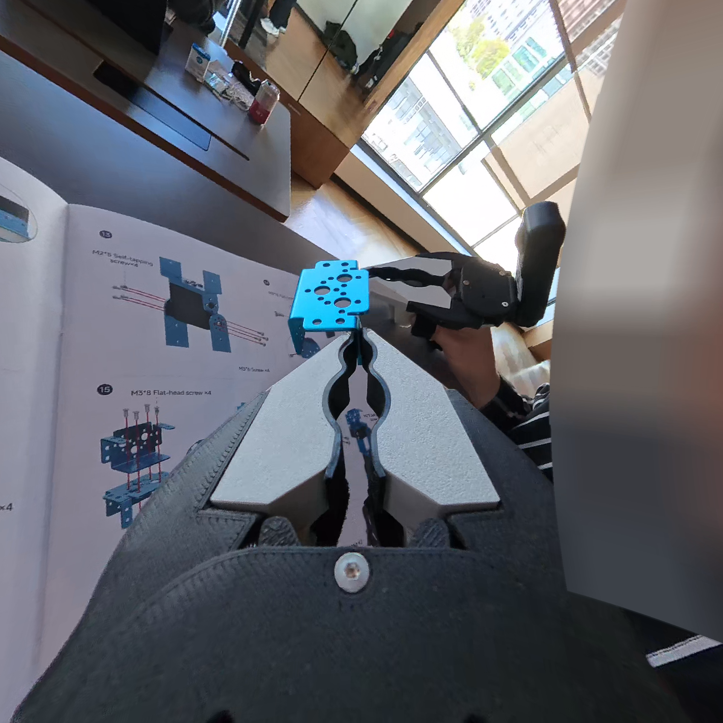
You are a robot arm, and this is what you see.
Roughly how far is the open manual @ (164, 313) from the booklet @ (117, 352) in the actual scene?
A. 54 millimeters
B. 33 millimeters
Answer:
B
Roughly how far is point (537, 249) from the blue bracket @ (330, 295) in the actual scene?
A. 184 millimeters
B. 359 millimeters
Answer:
A
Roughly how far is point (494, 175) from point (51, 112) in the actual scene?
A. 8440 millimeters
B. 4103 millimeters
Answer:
B
